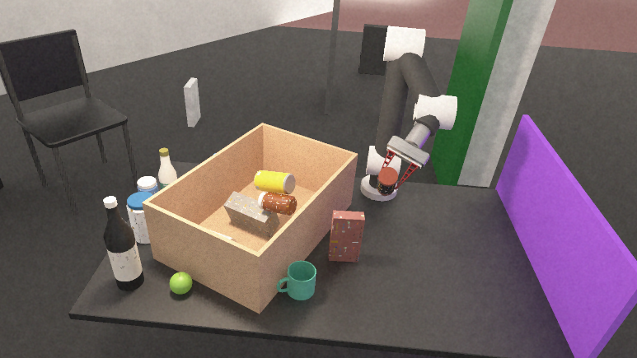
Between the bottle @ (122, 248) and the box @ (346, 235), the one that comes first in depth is the bottle.
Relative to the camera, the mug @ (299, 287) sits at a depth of 124 centimetres.
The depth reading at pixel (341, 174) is 145 centimetres.
